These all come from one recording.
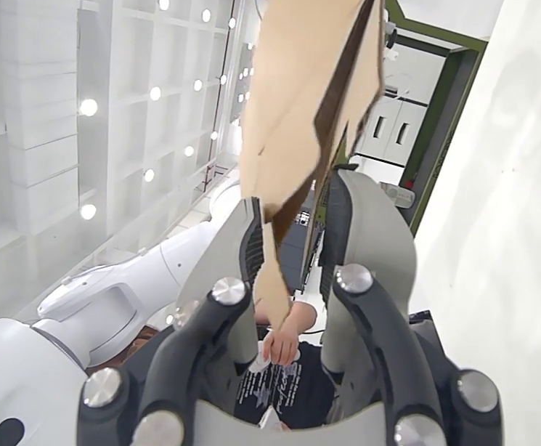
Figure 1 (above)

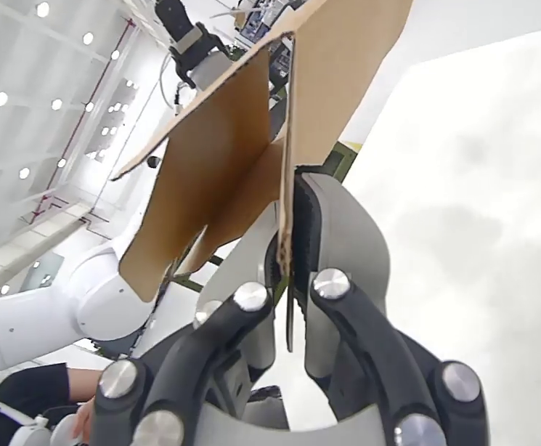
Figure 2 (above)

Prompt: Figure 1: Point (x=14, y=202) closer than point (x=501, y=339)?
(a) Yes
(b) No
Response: b

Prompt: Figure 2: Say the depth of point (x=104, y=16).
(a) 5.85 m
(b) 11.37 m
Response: a

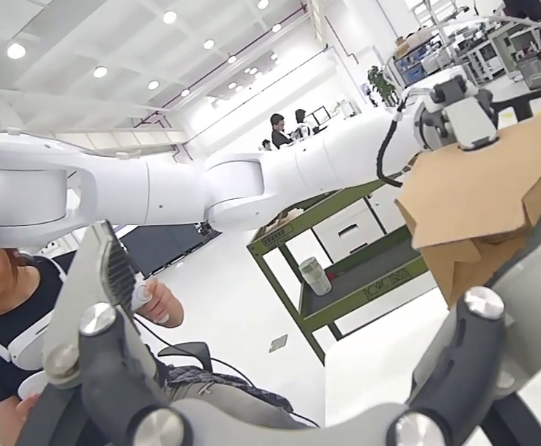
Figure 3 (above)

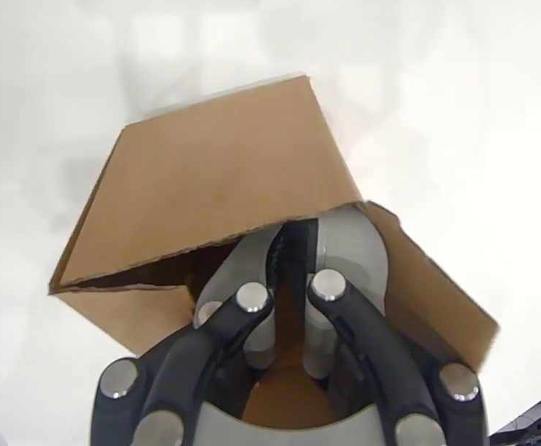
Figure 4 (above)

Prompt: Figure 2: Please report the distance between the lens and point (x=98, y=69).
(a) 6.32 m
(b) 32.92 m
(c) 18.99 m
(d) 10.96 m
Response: a

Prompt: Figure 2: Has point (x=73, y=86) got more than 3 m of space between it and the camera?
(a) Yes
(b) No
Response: a

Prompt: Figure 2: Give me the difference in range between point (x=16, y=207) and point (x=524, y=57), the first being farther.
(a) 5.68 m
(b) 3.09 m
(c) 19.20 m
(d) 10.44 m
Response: a

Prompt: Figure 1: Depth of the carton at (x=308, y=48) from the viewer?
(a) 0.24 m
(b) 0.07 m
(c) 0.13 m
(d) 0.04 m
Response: c

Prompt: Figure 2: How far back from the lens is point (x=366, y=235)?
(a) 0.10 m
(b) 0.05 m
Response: a

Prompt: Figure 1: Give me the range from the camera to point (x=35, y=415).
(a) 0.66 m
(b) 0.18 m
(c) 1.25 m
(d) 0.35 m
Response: d

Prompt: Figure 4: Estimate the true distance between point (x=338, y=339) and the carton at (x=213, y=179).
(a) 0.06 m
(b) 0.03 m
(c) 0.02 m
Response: a

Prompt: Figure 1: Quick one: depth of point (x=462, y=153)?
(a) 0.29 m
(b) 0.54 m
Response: b

